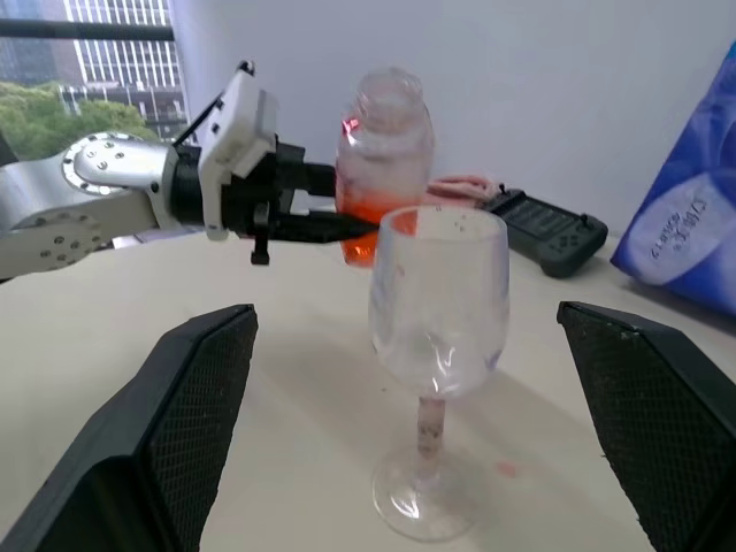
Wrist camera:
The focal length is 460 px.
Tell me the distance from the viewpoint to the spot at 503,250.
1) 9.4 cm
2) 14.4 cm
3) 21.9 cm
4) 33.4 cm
3
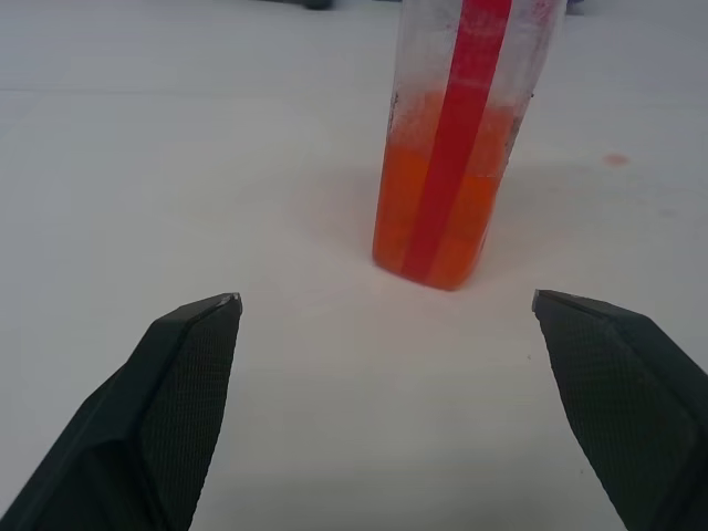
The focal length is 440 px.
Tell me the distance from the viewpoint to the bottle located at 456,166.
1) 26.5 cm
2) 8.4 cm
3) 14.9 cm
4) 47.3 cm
3
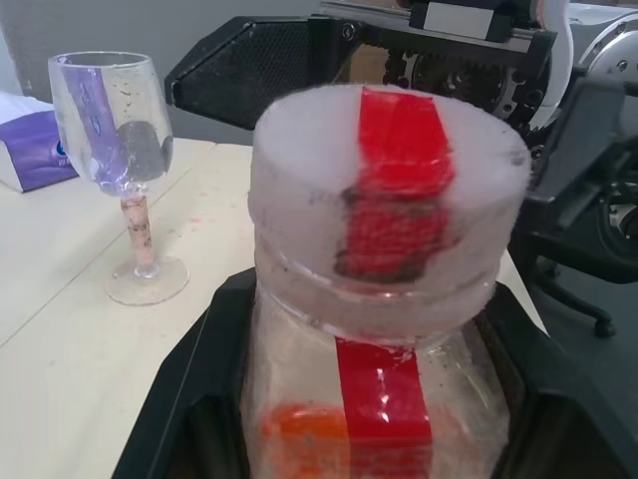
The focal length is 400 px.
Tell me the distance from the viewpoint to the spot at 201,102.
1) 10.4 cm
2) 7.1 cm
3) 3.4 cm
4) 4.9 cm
1
